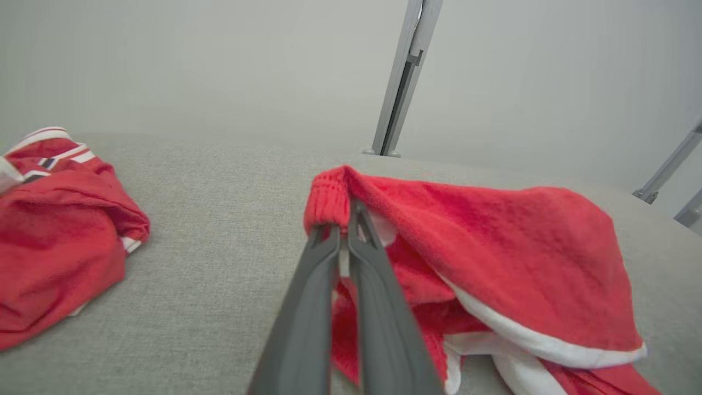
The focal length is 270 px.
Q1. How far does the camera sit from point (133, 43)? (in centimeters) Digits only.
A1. 53.8

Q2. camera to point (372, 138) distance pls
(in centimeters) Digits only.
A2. 73.4

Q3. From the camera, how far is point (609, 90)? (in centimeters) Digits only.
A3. 72.1

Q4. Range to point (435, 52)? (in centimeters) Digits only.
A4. 63.5

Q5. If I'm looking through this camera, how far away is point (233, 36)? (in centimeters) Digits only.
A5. 55.7

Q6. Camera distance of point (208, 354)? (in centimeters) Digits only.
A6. 15.7

